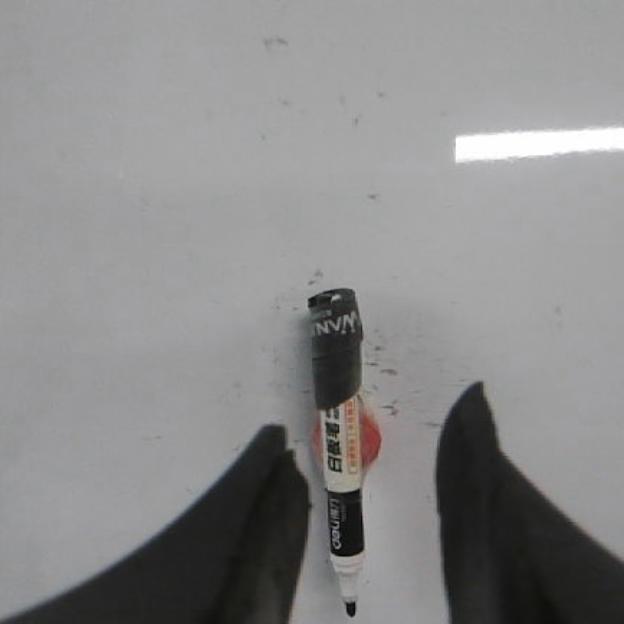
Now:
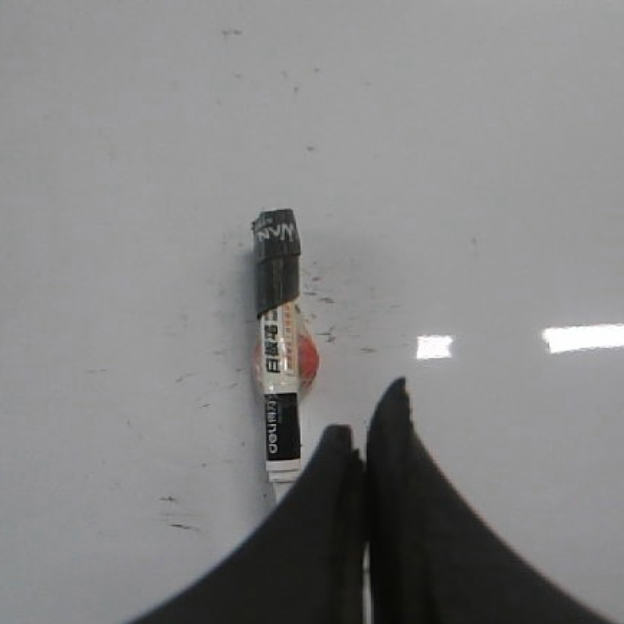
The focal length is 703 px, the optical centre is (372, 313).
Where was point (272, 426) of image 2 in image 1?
[335, 523]
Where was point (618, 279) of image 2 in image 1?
out of view
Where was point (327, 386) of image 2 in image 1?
[389, 459]
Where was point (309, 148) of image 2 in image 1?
[372, 197]
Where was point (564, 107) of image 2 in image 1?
out of view
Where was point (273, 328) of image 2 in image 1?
[335, 426]
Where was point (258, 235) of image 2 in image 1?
[316, 326]
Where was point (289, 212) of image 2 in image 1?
[350, 294]
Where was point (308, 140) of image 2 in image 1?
[370, 186]
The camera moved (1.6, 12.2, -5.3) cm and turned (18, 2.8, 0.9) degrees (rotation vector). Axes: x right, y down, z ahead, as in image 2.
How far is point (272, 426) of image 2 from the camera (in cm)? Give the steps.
In image 1: (335, 523)
Lens distortion: small
Without the rotation = (335, 523) rotated by (-18, -2.8, -0.9) degrees = (297, 801)
Parallax in y = 801 − 426 = 375 px
Pixels from centre = 801 − 313 = 488 px
Depth = (focal length × move down − pixels from centre × move ahead) / parallax = (703 × 12.2 − 488 × (-5.3)) / 375 = (8576.6 − (-2586.4)) / 375 = 11163 / 375 = 29.8 cm
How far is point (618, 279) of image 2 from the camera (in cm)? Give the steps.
In image 1: out of view, so can't triangulate
Estimated depth ≈ 33.5 cm
